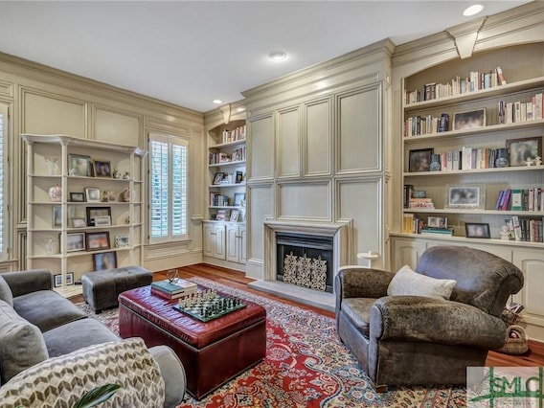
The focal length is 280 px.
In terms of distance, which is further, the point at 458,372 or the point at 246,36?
the point at 246,36

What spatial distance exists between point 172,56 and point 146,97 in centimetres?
166

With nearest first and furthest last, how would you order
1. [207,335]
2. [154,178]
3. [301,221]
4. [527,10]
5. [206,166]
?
1. [207,335]
2. [527,10]
3. [301,221]
4. [154,178]
5. [206,166]

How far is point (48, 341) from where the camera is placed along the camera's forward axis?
1648 millimetres

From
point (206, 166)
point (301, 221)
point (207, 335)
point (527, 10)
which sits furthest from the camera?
point (206, 166)

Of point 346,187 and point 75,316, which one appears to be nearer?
point 75,316

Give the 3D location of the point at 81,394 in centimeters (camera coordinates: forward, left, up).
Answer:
(96, 67, -67)

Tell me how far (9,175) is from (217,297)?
324 centimetres

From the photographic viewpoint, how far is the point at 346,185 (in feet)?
12.1

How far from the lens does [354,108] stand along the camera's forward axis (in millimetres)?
3599

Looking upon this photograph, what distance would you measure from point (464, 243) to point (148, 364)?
3.23 m

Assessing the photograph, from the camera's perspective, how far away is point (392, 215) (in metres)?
3.54

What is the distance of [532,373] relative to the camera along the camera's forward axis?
2199mm

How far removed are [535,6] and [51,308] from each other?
490 cm

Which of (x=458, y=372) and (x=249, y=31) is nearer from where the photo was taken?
(x=458, y=372)

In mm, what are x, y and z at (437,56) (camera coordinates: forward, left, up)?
(3239, -1821, 1629)

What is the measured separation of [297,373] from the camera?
2127 millimetres

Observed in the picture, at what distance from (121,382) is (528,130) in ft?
12.9

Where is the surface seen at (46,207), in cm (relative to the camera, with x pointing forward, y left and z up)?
(372, 308, -4)

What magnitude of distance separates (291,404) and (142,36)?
143 inches

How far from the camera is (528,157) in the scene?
9.55 ft

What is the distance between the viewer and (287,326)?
9.62 feet

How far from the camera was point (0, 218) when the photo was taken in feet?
11.0
